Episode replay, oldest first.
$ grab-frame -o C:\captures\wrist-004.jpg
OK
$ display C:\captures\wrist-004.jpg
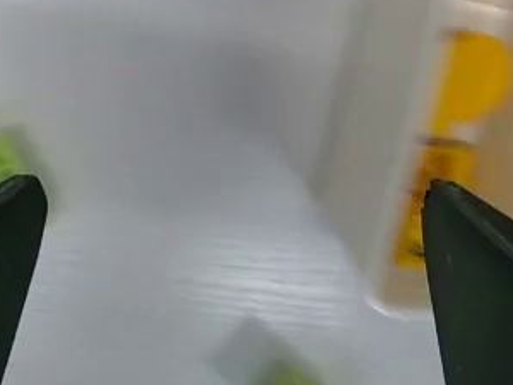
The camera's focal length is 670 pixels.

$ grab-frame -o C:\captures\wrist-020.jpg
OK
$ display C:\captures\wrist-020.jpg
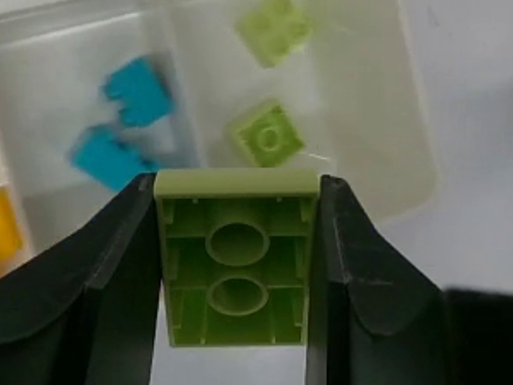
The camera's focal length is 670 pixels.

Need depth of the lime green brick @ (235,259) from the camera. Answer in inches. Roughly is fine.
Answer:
approximately 5 inches
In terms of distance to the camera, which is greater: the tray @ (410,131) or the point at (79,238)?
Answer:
the tray @ (410,131)
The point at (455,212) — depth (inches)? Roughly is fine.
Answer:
approximately 18 inches
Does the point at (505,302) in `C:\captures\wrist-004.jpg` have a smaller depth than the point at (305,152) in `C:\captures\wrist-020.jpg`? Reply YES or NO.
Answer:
YES
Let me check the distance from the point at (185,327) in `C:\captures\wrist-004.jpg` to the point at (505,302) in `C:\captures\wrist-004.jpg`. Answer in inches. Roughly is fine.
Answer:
approximately 10 inches
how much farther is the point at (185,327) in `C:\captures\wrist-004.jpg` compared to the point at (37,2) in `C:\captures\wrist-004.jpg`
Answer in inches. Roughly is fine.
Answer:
approximately 3 inches
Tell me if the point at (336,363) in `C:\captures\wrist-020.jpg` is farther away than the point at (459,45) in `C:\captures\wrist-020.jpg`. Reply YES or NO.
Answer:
NO
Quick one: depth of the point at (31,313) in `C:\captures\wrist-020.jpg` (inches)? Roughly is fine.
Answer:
approximately 3 inches
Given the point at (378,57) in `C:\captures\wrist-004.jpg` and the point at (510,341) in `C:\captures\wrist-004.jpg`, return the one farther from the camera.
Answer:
the point at (378,57) in `C:\captures\wrist-004.jpg`
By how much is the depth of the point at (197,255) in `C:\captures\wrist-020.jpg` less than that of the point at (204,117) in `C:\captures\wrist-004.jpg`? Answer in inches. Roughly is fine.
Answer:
7 inches
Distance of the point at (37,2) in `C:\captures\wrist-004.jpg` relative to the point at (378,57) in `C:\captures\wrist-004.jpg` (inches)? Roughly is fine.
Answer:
approximately 6 inches
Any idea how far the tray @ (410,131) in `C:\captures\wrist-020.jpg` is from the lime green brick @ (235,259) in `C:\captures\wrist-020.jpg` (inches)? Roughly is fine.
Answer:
approximately 8 inches
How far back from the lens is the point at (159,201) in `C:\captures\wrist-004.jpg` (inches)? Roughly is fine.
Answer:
approximately 13 inches
